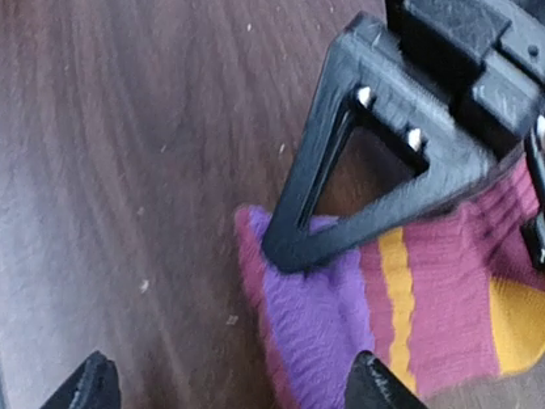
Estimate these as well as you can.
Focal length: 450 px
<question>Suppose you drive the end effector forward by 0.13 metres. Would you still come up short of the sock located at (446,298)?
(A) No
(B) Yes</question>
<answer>A</answer>
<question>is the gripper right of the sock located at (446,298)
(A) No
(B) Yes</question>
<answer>A</answer>
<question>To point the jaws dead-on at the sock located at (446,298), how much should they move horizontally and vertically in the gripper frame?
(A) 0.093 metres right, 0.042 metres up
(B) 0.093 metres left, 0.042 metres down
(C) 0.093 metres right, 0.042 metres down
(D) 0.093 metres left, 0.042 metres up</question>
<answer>C</answer>
